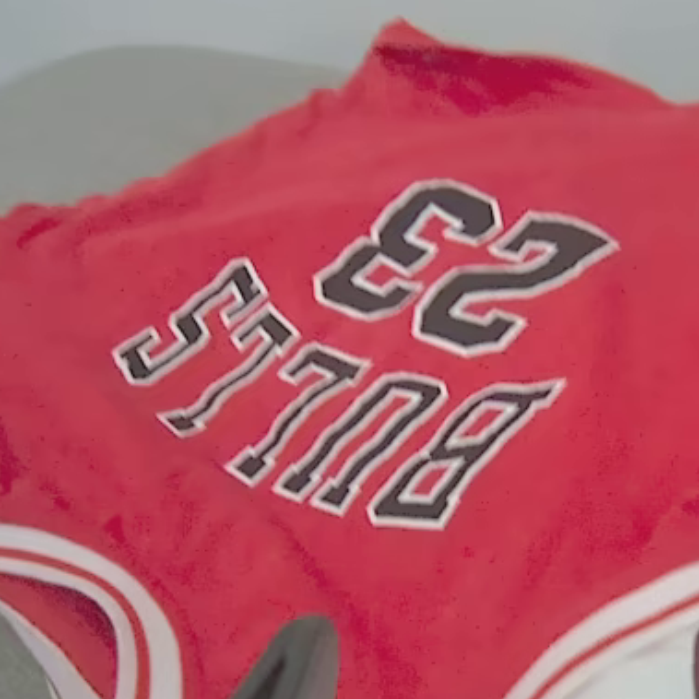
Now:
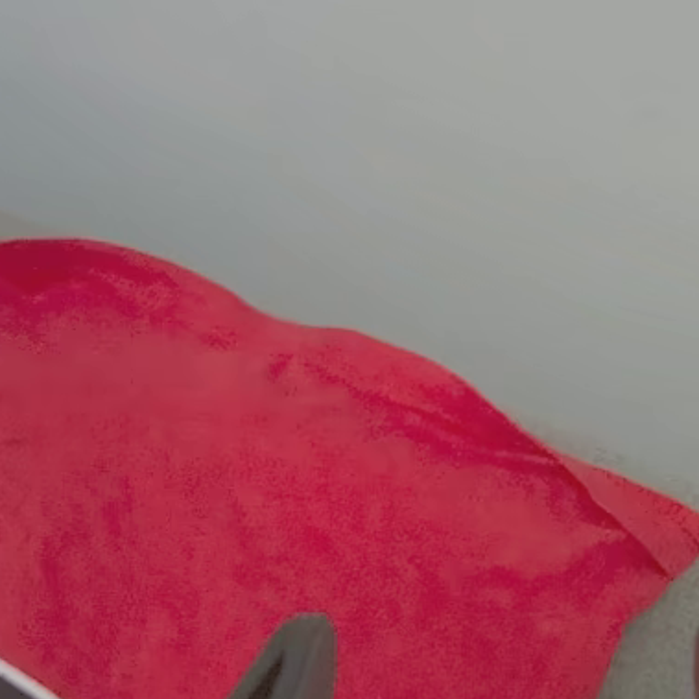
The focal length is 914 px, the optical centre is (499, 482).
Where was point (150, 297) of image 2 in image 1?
[593, 92]
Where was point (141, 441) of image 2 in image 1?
[616, 138]
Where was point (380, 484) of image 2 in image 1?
out of view
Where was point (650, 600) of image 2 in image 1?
out of view
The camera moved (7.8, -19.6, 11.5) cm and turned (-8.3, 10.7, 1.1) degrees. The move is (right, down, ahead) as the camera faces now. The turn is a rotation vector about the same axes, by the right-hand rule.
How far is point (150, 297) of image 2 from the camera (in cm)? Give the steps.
Match in image 1: (593, 92)
Lens distortion: small
With the camera's turn undone = (593, 92) rotated by (8.3, -10.7, -1.1) degrees = (413, -76)
Parallax in y = -76 - 297 = -373 px
Pixels from centre = -76 - 482 = -558 px
Depth = (focal length * move down - pixels from centre * move ahead) / parallax = (914 * (-19.6) - (-558) * 11.5) / (-373) = (-17914.4 - (-6417)) / (-373) = -11497.4 / (-373) = 30.8 cm
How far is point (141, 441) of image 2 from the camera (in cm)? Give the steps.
Match in image 1: (616, 138)
Lens distortion: small
With the camera's turn undone = (616, 138) rotated by (8.3, -10.7, -1.1) degrees = (438, -21)
Parallax in y = -21 - 441 = -462 px
Pixels from centre = -21 - 482 = -503 px
Depth = (focal length * move down - pixels from centre * move ahead) / parallax = (914 * (-19.6) - (-503) * 11.5) / (-462) = (-17914.4 - (-5784.5)) / (-462) = -12129.9 / (-462) = 26.3 cm
